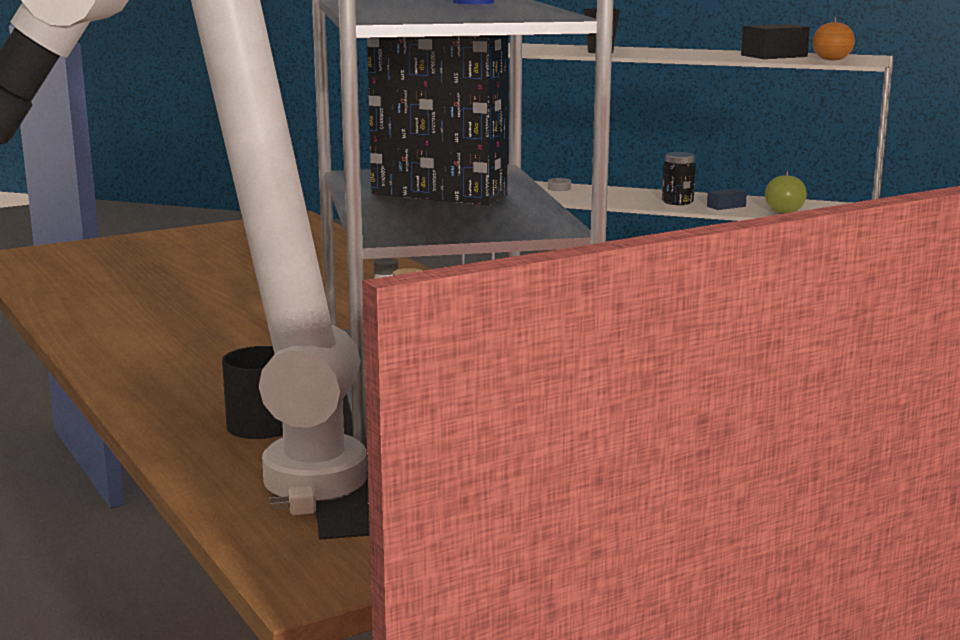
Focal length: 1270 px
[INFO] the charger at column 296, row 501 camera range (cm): 124
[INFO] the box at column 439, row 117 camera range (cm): 148
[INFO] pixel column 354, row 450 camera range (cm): 131
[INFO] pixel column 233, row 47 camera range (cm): 116
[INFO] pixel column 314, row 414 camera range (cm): 125
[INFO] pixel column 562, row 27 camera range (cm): 127
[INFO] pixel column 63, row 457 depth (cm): 298
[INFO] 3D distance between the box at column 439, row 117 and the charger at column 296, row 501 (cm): 50
